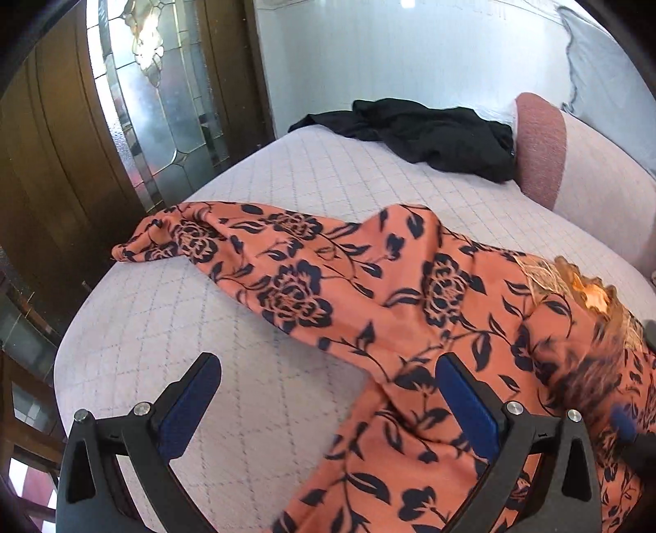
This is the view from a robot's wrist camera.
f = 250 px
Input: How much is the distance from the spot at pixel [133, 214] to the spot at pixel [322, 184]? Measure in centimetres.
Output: 54.0
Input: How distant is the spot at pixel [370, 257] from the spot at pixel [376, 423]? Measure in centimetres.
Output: 13.5
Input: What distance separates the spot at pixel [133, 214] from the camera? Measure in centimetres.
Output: 50.8
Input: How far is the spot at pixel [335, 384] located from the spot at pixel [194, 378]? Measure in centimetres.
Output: 9.8
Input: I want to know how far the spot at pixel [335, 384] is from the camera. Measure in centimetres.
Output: 15.5
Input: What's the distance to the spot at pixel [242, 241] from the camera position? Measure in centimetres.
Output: 22.6
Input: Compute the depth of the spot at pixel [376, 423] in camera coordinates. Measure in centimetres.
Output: 12.6
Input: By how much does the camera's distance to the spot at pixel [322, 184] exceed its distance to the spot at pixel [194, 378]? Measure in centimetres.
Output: 24.7
